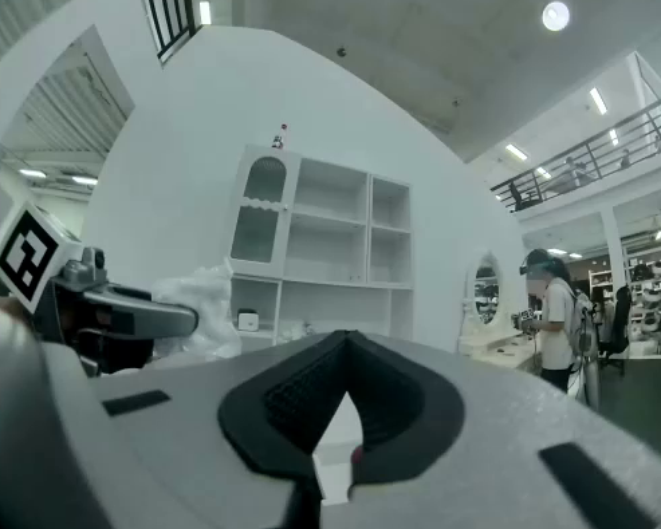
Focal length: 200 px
Prompt: Is point (464,344) more than 0.7 metres from where the picture was taken?
[A] No [B] Yes
Response: B

Prompt: Give the depth of point (199,118) relative to the camera.
[A] 1.02 metres [B] 1.68 metres
Response: A

Prompt: how much further is point (511,181) than point (451,245) from the cam
[A] 8.73 metres [B] 4.01 metres [C] 1.84 metres
Response: C

Prompt: which of point (319,50) and point (413,268) does the camera see from farther away
[A] point (319,50) [B] point (413,268)
Response: A

Prompt: Estimate depth: point (299,264).
[A] 0.59 metres [B] 2.32 metres [C] 0.30 metres [D] 1.17 metres
Response: D

